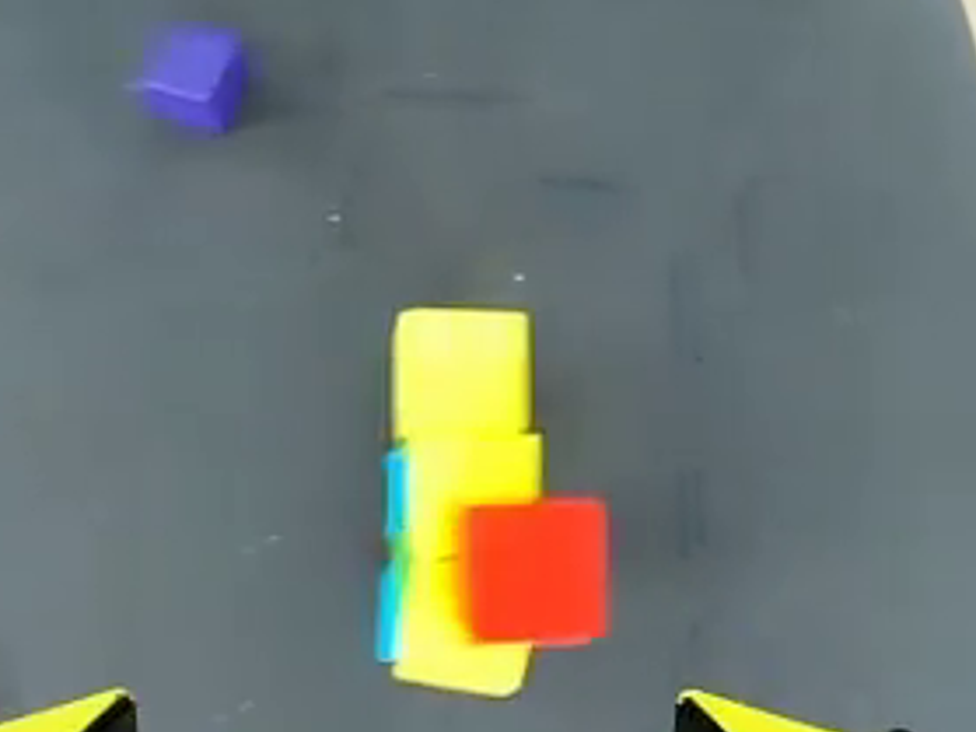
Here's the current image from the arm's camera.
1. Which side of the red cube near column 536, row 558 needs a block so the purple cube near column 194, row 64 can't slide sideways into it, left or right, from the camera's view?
left
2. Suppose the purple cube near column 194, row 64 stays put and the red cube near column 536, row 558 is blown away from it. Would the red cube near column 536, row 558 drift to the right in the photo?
yes
